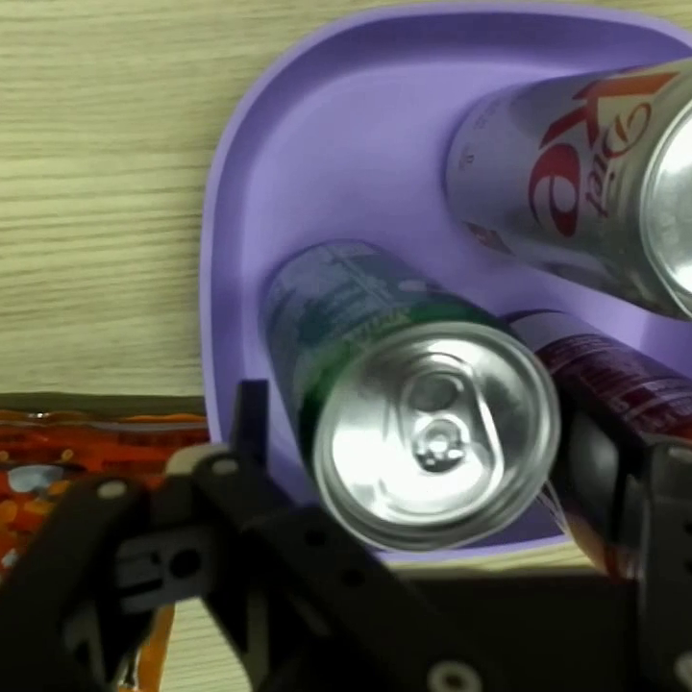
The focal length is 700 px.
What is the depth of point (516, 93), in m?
0.21
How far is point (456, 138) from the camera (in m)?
0.23
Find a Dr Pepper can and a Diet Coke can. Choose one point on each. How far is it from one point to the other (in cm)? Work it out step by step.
Dr Pepper can: pixel (658, 400), depth ~ 18.2 cm
Diet Coke can: pixel (658, 186), depth ~ 14.0 cm
Gap across the image ~ 5.1 cm
Depth gap = 18.2 - 14.0 = 4.2 cm
Distance = sqrt(gap across the image**2 + depth gap**2) = sqrt(5.1**2 + 4.2**2) = 6.6 cm
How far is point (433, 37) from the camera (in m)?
0.21
